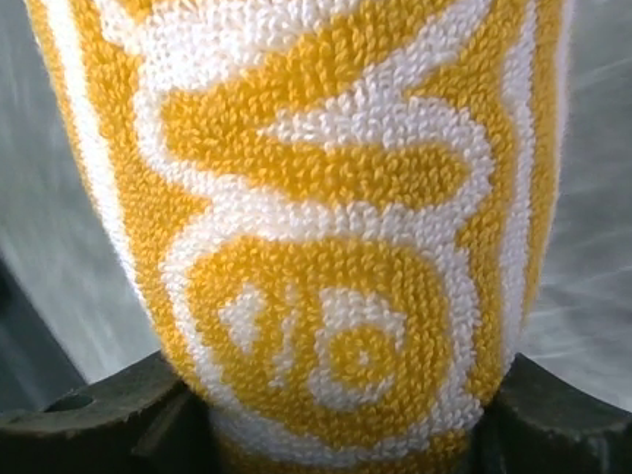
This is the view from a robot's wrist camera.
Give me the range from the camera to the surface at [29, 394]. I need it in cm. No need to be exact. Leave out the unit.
48
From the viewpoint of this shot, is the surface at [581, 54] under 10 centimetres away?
no
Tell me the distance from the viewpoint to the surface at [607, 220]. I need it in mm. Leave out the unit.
220
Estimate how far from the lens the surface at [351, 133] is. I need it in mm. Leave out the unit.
63
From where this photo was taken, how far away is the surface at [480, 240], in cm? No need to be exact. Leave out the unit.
7
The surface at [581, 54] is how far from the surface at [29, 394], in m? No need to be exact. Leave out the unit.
0.46
